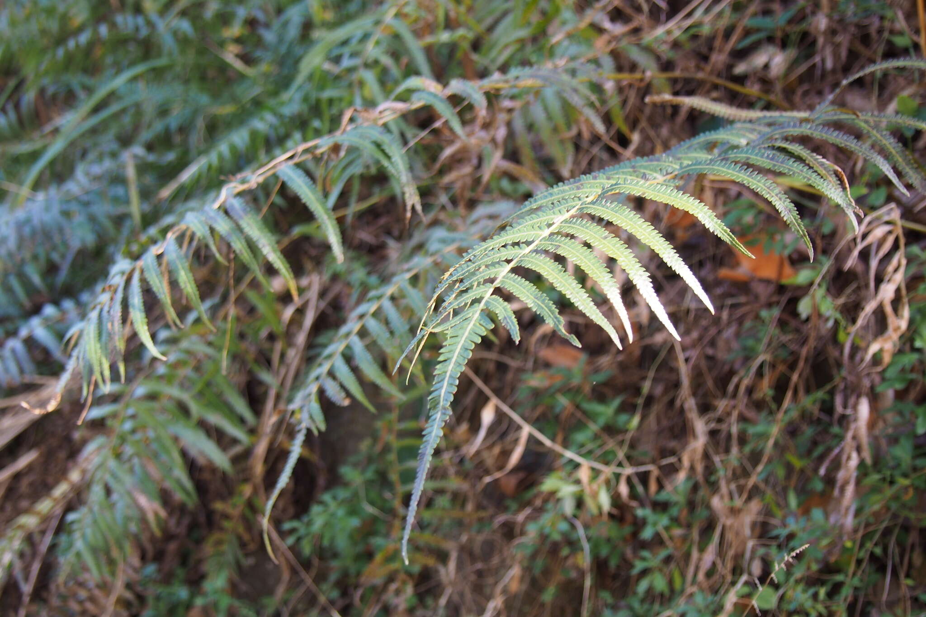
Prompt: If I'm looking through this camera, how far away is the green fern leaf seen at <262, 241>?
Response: The green fern leaf seen at <262, 241> is at a depth of 0.809 metres.

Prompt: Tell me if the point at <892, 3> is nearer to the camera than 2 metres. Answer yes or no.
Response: yes

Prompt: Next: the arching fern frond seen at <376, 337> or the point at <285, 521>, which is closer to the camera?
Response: From the camera's viewpoint, the closer of the arching fern frond seen at <376, 337> and the point at <285, 521> is the arching fern frond seen at <376, 337>.

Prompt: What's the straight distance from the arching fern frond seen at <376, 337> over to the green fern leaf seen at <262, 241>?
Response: The green fern leaf seen at <262, 241> lies at a distance from the arching fern frond seen at <376, 337> of about 0.145 metres.

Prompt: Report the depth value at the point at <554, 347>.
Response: Along the camera's viewing axis, the point at <554, 347> is 1.094 metres out.

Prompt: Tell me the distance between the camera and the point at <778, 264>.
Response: Measured from the camera, the point at <778, 264> is 0.975 metres away.

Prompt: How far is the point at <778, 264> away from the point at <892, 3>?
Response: The distance separating the point at <778, 264> and the point at <892, 3> is roughly 0.303 metres.

